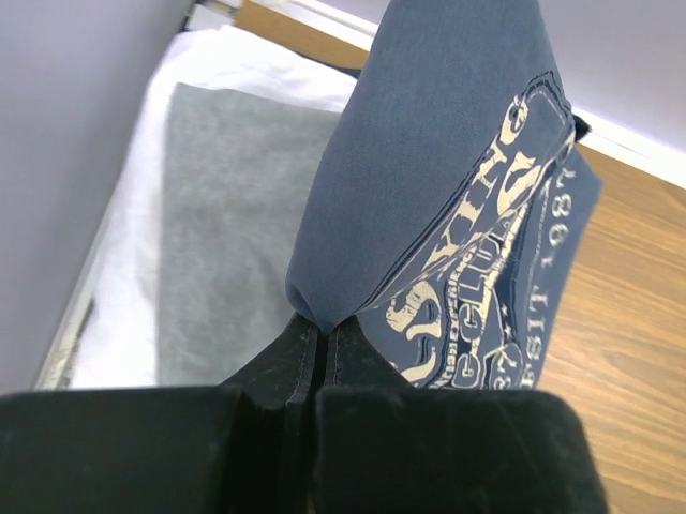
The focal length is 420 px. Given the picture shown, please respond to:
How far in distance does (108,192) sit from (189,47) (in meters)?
0.128

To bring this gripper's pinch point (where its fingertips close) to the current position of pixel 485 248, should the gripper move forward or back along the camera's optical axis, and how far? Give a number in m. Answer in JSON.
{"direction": "forward", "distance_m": 0.065}

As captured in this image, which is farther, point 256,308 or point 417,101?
point 256,308

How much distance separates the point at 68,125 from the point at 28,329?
0.148 metres

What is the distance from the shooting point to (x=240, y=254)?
0.252 metres

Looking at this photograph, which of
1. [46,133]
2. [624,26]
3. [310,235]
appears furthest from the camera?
[46,133]

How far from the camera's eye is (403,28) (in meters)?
0.121

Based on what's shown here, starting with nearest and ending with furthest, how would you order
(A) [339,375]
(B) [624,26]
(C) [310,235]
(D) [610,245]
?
(A) [339,375]
(C) [310,235]
(B) [624,26]
(D) [610,245]

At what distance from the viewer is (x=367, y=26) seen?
30.9cm

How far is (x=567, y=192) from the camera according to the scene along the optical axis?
0.257 m

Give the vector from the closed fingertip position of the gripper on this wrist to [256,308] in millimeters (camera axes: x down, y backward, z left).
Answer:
(11, -103, 48)

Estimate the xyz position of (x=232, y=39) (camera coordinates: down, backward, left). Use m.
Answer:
(-0.146, -0.271, 0.074)

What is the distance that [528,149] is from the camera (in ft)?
0.633

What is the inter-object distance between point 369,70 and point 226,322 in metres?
0.177

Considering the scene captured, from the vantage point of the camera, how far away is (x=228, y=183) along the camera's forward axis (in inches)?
9.99

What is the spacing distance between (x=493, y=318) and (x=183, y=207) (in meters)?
0.188

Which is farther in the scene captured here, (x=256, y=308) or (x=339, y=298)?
(x=256, y=308)

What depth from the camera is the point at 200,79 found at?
25.9 cm

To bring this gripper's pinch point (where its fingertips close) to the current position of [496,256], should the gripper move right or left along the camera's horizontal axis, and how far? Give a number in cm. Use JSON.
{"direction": "right", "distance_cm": 8.6}

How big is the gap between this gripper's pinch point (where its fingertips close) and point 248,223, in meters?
0.124

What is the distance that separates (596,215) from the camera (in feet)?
1.027

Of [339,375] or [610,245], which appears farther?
[610,245]

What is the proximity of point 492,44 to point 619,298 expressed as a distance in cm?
25.2

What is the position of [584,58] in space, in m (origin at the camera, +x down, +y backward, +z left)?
(-0.126, -0.256, -0.147)

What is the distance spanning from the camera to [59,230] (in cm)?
29.3

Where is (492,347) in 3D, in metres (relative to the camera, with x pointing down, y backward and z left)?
(0.045, -0.225, -0.079)
